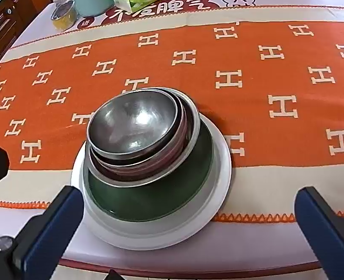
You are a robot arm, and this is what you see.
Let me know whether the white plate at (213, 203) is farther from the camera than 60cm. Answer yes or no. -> No
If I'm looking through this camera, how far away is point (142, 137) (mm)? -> 284mm
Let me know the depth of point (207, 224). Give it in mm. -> 309mm
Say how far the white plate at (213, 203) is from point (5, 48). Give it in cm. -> 179.1cm
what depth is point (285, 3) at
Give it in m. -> 0.557m
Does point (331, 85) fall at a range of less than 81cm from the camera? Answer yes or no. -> Yes
